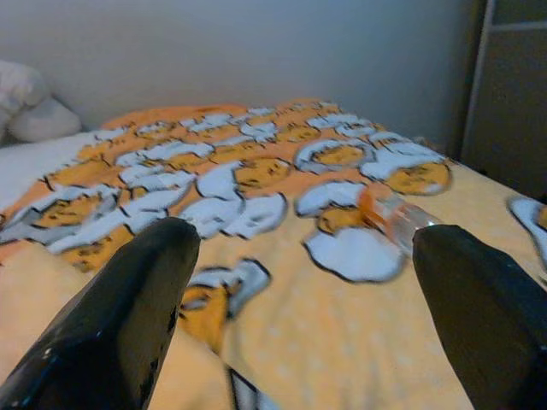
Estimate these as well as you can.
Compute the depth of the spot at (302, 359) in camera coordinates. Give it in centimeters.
27.5 centimeters from the camera.
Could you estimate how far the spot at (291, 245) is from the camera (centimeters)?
40.2 centimeters from the camera.
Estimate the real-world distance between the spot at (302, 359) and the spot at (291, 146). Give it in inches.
It's about 20.7 inches.
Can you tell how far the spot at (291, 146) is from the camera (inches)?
The spot at (291, 146) sits about 29.0 inches away.
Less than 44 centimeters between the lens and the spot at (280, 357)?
Yes
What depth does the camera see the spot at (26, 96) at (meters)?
Depth: 1.011 meters.
